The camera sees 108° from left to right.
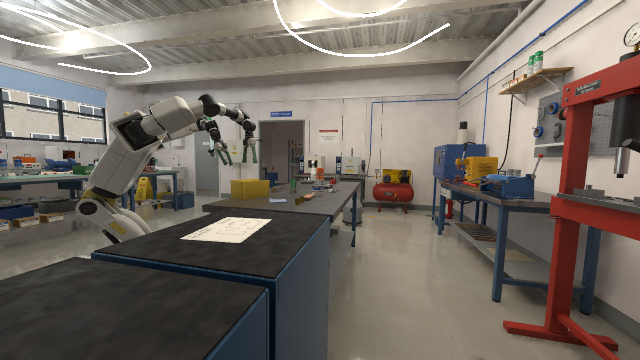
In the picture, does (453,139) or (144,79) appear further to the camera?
(144,79)

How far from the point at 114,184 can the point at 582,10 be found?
3812mm

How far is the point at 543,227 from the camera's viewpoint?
237.2 centimetres

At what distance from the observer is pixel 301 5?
10.465ft

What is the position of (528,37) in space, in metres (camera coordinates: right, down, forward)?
(2.451, -1.675, 2.738)

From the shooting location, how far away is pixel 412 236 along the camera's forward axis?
3.535 metres

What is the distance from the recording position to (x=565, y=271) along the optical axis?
1.457 m

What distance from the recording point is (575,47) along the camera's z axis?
2068 millimetres

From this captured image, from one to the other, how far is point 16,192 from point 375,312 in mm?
7146

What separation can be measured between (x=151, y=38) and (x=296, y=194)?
4032 mm

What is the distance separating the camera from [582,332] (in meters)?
1.313

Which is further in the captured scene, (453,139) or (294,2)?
(453,139)

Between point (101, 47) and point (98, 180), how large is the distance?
434.1 centimetres

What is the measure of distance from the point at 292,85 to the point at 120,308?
6.135m

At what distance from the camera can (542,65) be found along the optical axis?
2244 millimetres

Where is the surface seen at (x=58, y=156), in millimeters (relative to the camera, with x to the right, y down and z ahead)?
(-5296, -476, 4717)

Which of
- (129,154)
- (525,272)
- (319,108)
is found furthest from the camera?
(319,108)

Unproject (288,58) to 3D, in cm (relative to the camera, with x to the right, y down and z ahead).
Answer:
(-67.1, -258.8, 496.0)

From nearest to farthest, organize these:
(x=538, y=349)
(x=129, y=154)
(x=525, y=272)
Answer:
(x=129, y=154)
(x=538, y=349)
(x=525, y=272)

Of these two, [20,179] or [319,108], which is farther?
[319,108]

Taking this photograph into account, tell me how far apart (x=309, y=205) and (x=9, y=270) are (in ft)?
10.374

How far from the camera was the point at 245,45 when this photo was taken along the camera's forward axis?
4602 mm

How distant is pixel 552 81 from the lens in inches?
91.67
